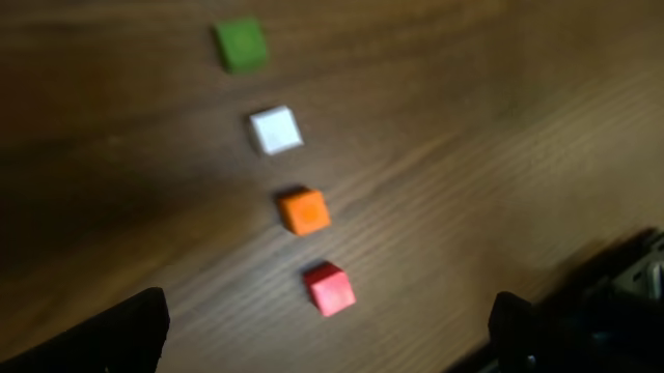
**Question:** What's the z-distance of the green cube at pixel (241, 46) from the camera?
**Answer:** Roughly 215 millimeters from the viewpoint.

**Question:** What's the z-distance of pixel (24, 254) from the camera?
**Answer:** Roughly 200 millimeters from the viewpoint.

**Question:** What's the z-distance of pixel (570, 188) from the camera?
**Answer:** Roughly 358 millimeters from the viewpoint.

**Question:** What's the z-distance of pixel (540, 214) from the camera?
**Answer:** Roughly 342 millimeters from the viewpoint.

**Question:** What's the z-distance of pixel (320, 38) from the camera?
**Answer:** Roughly 261 millimeters from the viewpoint.

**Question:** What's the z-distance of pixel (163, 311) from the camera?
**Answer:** Roughly 96 millimeters from the viewpoint.

